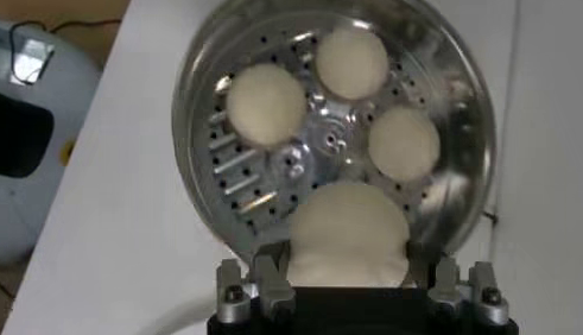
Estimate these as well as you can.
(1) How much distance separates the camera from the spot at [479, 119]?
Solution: 35.7 cm.
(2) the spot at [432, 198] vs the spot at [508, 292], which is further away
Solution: The spot at [508, 292].
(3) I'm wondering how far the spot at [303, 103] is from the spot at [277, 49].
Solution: 7.9 cm.
